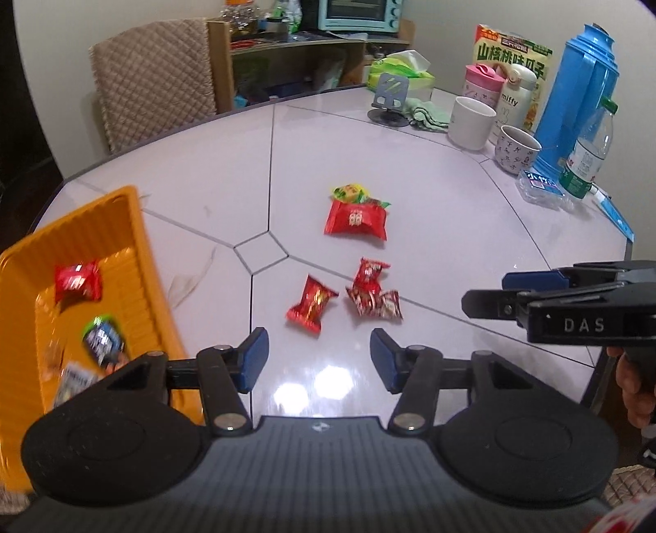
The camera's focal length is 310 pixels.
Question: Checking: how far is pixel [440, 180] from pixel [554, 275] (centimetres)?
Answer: 29.4 cm

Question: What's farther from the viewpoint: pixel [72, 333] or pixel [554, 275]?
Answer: pixel [72, 333]

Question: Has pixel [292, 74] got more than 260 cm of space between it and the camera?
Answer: no

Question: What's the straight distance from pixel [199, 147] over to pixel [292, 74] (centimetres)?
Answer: 115.4 cm

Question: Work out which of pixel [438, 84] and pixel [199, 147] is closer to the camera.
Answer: pixel [199, 147]

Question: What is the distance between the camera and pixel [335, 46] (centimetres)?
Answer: 112.3 cm

